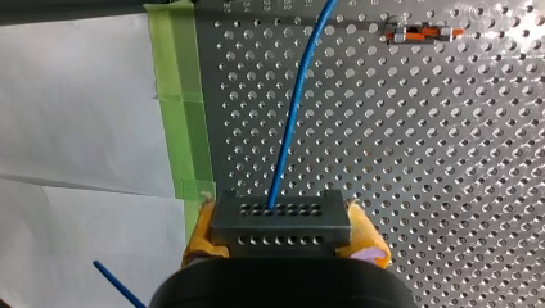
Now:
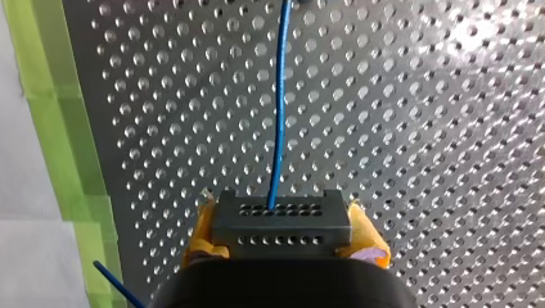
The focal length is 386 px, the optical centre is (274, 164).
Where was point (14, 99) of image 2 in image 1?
[149, 100]
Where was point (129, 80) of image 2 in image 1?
[241, 91]
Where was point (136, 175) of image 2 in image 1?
[238, 166]
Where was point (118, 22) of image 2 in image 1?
[238, 45]
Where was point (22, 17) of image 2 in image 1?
[162, 37]
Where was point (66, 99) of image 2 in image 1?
[190, 103]
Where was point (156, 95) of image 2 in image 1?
[261, 104]
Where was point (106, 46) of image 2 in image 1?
[226, 64]
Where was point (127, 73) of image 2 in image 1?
[241, 86]
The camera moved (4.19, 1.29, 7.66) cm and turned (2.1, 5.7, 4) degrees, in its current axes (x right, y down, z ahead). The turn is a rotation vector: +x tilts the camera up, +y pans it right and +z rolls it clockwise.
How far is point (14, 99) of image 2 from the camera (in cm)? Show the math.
In image 1: (149, 100)
Lens distortion: small
With the camera's turn undone = (149, 100) rotated by (-2.1, -5.7, -4) degrees = (102, 123)
Parallax in x = 102 - 14 = 88 px
Pixels from centre = 102 - 274 = -172 px
Depth = (focal length * move right - pixels from centre * move ahead) / parallax = (386 * 4.19 - (-172) * 7.66) / 88 = (1617.34 - (-1317.52)) / 88 = 2934.86 / 88 = 33.4 cm
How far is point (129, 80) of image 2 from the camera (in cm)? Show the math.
In image 1: (241, 91)
Lens distortion: small
With the camera's turn undone = (241, 91) rotated by (-2.1, -5.7, -4) degrees = (198, 108)
Parallax in x = 198 - 129 = 69 px
Pixels from centre = 198 - 274 = -76 px
Depth = (focal length * move right - pixels from centre * move ahead) / parallax = (386 * 4.19 - (-76) * 7.66) / 69 = (1617.34 - (-582.16)) / 69 = 2199.5 / 69 = 31.9 cm
